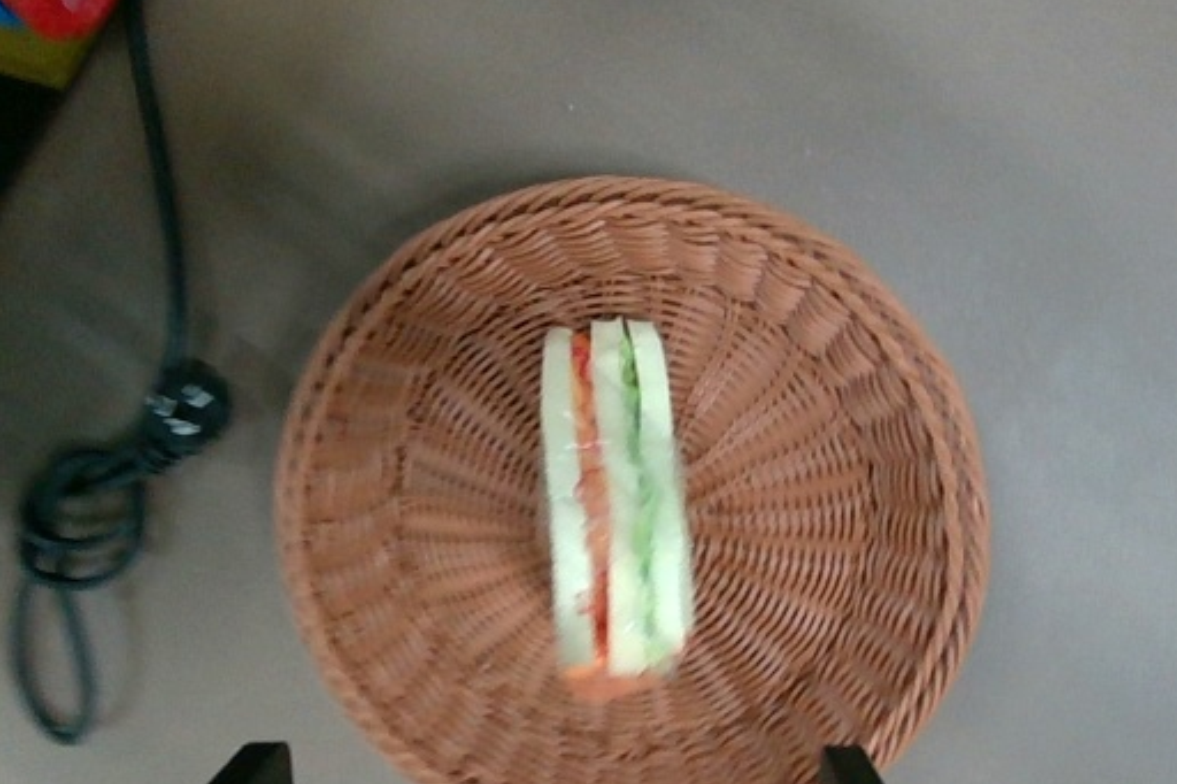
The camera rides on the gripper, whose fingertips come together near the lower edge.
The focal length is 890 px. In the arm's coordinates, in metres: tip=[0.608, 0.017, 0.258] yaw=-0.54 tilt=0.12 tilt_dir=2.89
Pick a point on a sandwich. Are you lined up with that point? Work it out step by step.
Sandwich: at (612, 500)
Where the gripper would land: (641, 535)
Error right in the picture ≈ -0.011 m
Error up in the picture ≈ 0.010 m
Picture right, in the arm's axes = (cos(yaw), sin(yaw)) = (cos(-0.54), sin(-0.54)) = (0.858, -0.514)
Picture up, in the arm's axes = (-sin(yaw), cos(yaw)) = (0.514, 0.858)
Move = error right × picture right + error up × picture up = -0.011 × (0.858, -0.514) + 0.010 × (0.514, 0.858) = (-0.004, 0.014) m
Target = tip + move = (0.608, 0.017) + (-0.004, 0.014) = (0.604, 0.031) m
Length of the move = √((-0.004)² + 0.014²) = 0.015 m
Lined up (within 0.02 m)? 0.015 < 0.02, so yes
